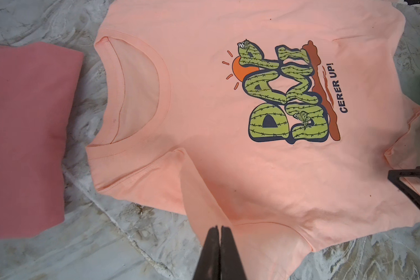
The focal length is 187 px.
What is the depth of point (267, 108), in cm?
32.8
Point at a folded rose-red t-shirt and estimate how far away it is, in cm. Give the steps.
Location: (11, 136)
Opposite edges: (21, 46), (21, 237)
Apparent size = 237 - 46 = 191 px
Real size ~ 21.8 cm
Depth = focal length * real size / apparent size = 187 * 21.8 / 191 = 21.3 cm
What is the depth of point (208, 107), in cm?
30.8
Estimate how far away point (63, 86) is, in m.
0.249
